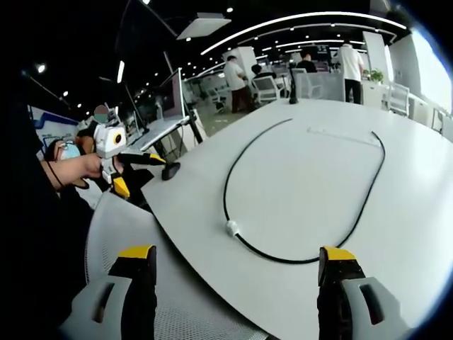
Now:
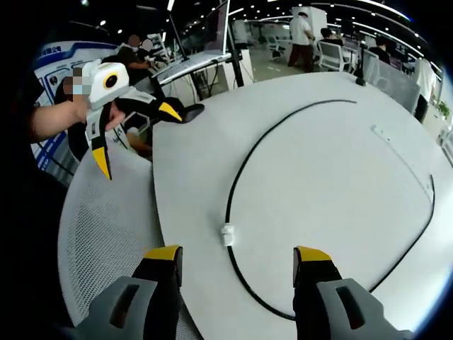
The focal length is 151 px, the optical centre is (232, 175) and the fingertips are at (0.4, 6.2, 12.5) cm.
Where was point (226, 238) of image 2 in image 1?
[232, 230]
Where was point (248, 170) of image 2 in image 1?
[229, 189]
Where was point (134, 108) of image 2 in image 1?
[131, 160]
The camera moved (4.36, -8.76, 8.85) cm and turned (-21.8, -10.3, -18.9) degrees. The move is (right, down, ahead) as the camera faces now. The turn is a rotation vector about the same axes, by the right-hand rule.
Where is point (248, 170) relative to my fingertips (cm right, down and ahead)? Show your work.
Match in image 1: (229, 189)
Lens distortion: small
Corrected for the turn = (229, 189) rotated by (21.8, 10.3, 18.9) degrees = (262, 134)
Parallax in y = 134 - 170 = -36 px
Pixels from centre = 134 - 175 = -41 px
Depth = (focal length * move down - pixels from centre * move ahead) / parallax = (151 * (-8.76) - (-41) * 8.85) / (-36) = (-1322.76 - (-362.85)) / (-36) = -959.91 / (-36) = 26.7 cm
Right of the camera = (x - centre x) * depth / focal length = (248 - 232) * 26.7 / 151 = 2.8 cm
Down from the camera = (y - centre y) * depth / focal length = (170 - 175) * 26.7 / 151 = -0.9 cm
From the fingertips = (right, down, depth) - fingertips = (2.8, -0.9, 26.7) - (0.4, 6.2, 12.5) = (2.4, -7.1, 14.2) cm
If I closed now, would that point be between the fingertips? no
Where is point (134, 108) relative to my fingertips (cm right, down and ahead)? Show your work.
Match in image 1: (131, 160)
Lens distortion: too large to triangulate
Estimated depth ~ 20.7 cm
Right of the camera ~ -17.5 cm
Down from the camera ~ -12.1 cm
From the fingertips = (right, down, depth) - fingertips = (-17.5, -12.1, 20.7) - (0.4, 6.2, 12.5) = (-17.9, -18.3, 8.2) cm
If I closed now, would that point be between the fingertips? no
